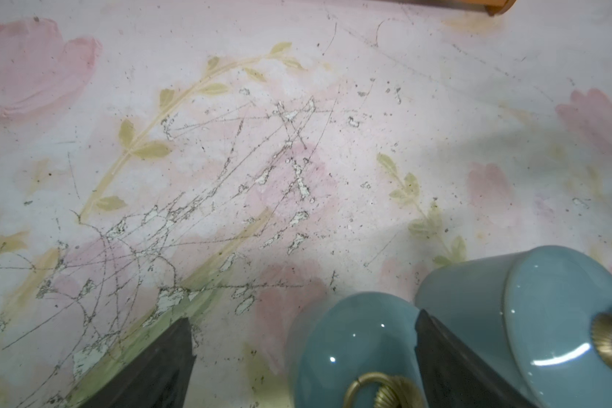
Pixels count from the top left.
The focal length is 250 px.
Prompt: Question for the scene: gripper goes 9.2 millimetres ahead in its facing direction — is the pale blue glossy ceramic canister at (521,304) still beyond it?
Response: yes

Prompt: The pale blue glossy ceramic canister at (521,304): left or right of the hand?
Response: right

